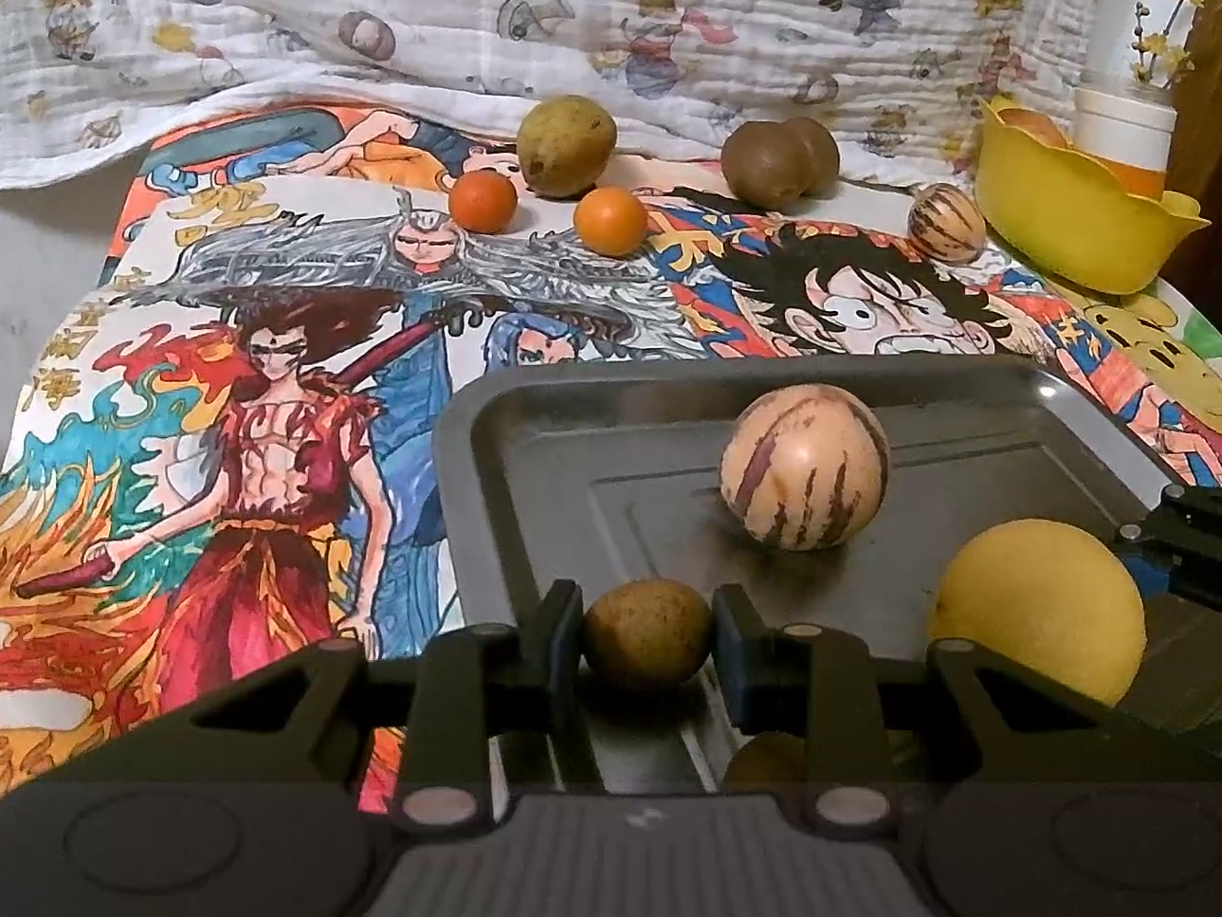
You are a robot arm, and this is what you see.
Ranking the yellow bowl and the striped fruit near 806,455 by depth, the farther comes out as the yellow bowl.
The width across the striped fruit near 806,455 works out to 4.8 centimetres.
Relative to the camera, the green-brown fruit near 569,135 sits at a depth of 35.0 centimetres.
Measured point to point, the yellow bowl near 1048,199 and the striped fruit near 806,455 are 38.3 centimetres apart.
